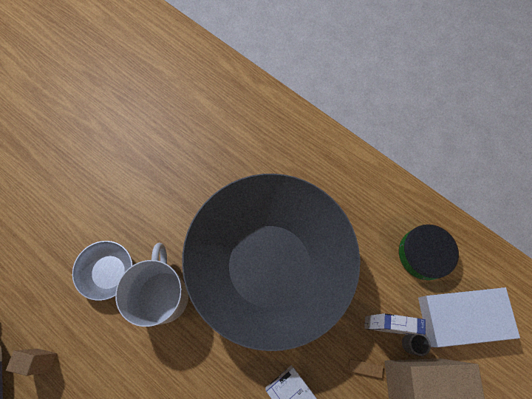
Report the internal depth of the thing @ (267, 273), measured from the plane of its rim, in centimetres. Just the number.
8.5
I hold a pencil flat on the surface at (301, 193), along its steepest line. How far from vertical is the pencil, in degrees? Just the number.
32
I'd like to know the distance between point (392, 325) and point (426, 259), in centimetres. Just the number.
14.6
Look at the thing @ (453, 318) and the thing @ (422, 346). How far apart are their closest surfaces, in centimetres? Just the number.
0.9
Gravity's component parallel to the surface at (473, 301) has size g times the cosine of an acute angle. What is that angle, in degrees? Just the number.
90
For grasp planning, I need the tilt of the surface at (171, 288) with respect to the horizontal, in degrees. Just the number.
0
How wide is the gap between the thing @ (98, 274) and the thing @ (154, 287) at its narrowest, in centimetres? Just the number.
1.1
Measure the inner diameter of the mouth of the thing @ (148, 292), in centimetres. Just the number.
8.5
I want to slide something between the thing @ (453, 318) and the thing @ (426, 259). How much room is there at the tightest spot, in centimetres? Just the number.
2.4
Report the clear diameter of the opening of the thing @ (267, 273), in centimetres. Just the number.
24.3
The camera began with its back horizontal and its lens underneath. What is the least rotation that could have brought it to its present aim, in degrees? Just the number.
18
